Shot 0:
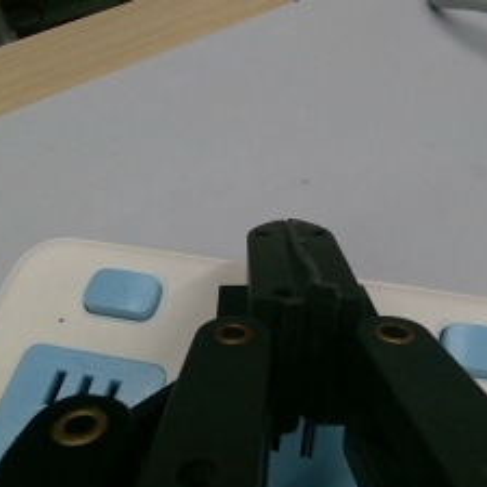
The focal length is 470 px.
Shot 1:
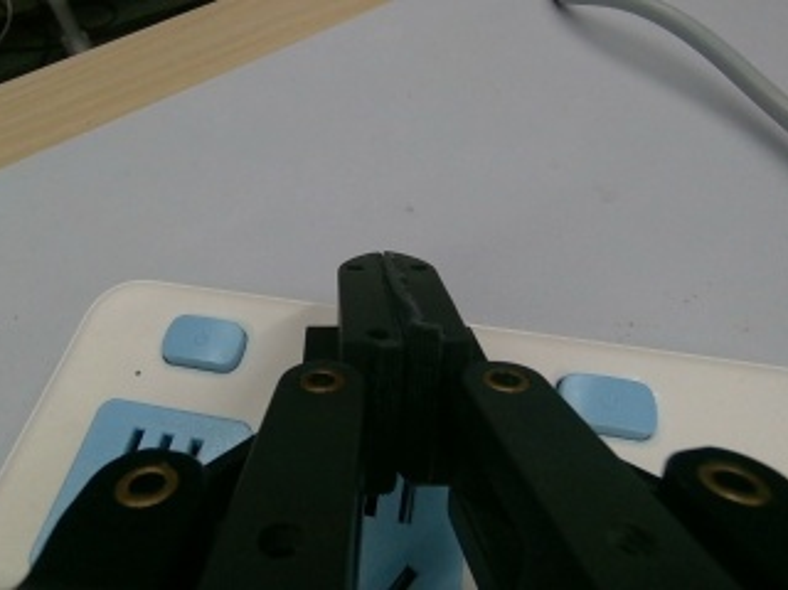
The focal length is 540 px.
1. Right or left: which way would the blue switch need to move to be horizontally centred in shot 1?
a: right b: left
a: right
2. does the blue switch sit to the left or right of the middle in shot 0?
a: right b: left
b: left
